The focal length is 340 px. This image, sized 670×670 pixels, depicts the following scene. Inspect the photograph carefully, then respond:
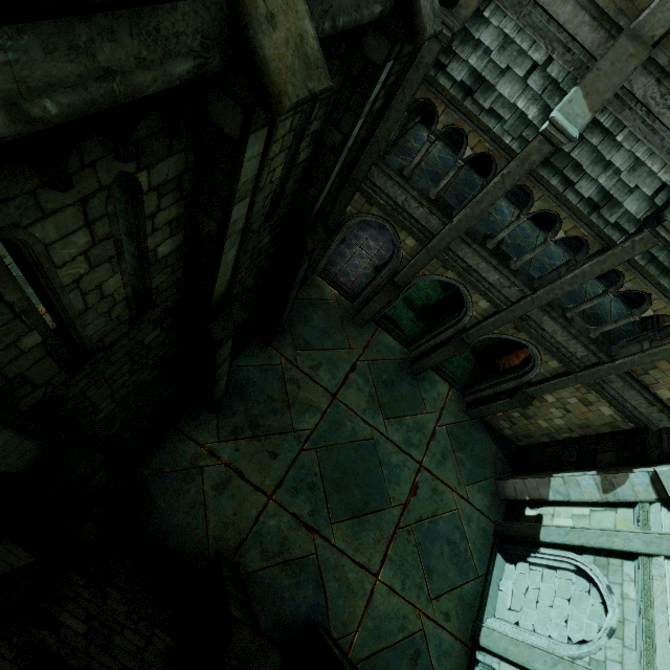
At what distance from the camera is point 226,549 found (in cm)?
930

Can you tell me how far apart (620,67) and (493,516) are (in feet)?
46.3

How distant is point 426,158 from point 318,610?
1519 centimetres

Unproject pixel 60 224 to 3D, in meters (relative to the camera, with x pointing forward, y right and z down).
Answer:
(2.64, -2.16, -0.87)

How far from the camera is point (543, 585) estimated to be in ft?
35.6

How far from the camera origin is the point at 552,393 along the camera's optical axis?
12.0 meters

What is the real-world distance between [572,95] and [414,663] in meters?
15.2

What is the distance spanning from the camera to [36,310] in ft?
10.2

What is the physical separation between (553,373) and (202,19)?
13130 millimetres

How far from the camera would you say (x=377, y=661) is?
967cm

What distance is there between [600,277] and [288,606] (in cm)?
1663

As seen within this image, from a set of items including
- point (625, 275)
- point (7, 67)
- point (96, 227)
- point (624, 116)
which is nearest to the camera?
point (7, 67)

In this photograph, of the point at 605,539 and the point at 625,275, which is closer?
the point at 625,275

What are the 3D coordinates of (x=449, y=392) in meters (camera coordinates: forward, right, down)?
(14.93, 5.11, 2.54)

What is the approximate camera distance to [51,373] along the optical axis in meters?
3.97

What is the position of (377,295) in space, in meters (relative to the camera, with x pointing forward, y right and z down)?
(12.49, 1.58, -1.46)

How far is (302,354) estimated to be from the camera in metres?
12.7

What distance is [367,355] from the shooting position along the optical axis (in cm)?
1393

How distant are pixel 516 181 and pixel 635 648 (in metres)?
11.4

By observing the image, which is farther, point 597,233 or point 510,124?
point 597,233

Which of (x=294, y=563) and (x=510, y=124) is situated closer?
(x=510, y=124)

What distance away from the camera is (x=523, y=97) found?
7.40 meters

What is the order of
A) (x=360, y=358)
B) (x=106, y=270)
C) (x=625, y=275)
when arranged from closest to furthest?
1. (x=106, y=270)
2. (x=625, y=275)
3. (x=360, y=358)
